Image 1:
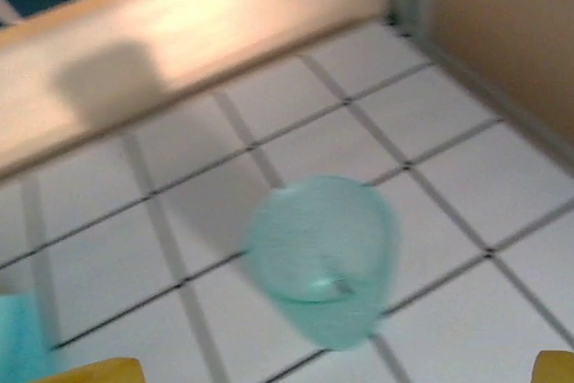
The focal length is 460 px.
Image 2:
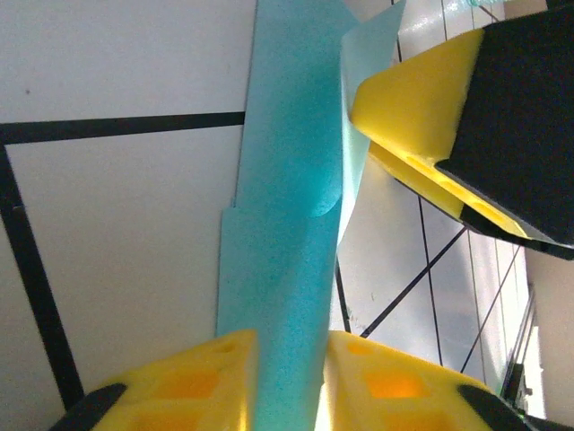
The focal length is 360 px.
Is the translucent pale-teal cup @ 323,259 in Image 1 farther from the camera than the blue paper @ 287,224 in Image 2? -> yes
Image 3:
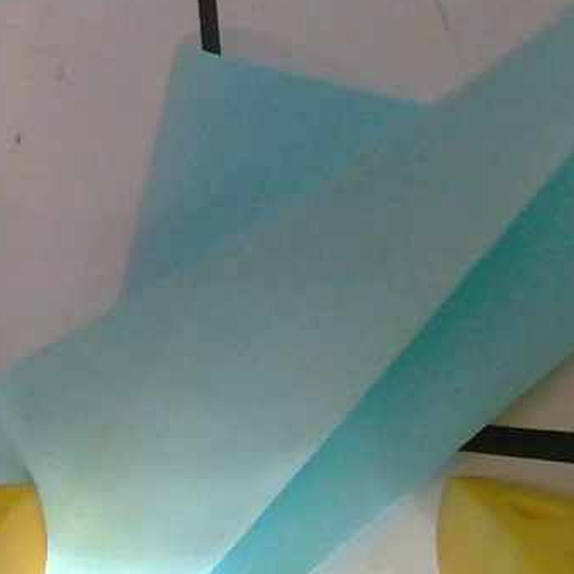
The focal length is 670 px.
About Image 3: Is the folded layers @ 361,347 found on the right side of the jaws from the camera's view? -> yes
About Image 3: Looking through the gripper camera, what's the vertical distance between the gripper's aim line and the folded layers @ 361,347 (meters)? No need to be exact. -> up by 0.02 m
